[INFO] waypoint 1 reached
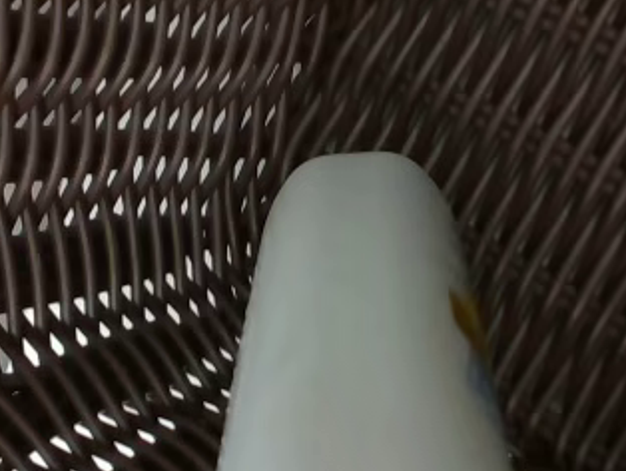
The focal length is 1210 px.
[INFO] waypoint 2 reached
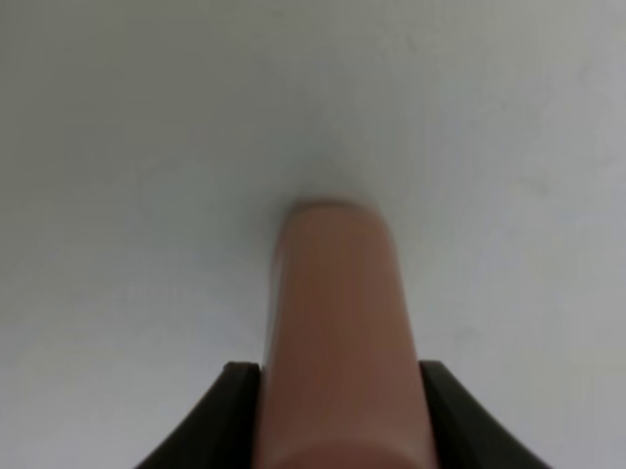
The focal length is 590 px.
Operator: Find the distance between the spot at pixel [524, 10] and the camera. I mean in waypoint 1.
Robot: Roughly 233 millimetres.
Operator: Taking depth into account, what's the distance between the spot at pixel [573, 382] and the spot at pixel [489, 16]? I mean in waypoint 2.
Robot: ~105 millimetres
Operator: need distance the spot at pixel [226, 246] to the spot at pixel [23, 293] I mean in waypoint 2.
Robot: That's roughly 53 millimetres.
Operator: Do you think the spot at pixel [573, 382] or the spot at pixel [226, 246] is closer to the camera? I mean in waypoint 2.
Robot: The spot at pixel [226, 246] is nearer the lens.
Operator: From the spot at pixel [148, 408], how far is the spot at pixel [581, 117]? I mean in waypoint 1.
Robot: I get 98 millimetres.
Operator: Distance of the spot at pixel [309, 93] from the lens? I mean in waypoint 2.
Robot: Maybe 131 millimetres.
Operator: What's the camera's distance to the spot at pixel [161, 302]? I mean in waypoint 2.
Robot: About 154 millimetres from the camera.
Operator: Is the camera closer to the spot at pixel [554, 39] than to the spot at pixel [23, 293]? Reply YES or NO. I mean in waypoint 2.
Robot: YES
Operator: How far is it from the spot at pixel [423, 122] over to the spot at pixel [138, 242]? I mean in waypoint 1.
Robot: approx 62 millimetres
